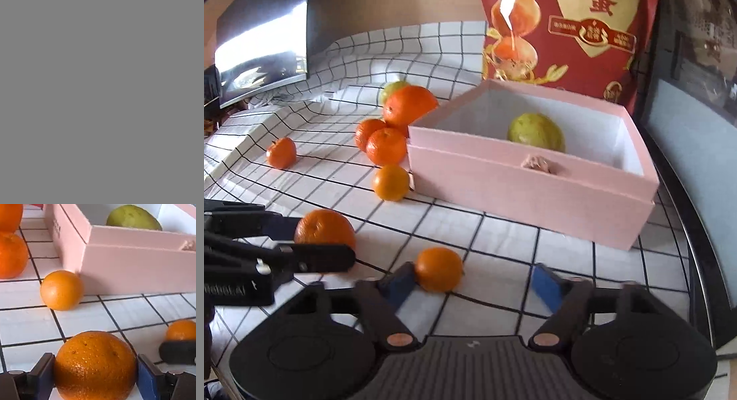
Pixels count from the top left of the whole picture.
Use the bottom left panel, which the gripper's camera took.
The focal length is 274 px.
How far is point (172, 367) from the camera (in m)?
0.192
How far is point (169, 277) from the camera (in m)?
0.266
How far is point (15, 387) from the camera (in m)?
0.086
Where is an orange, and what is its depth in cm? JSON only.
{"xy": [95, 371], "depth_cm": 12.1}
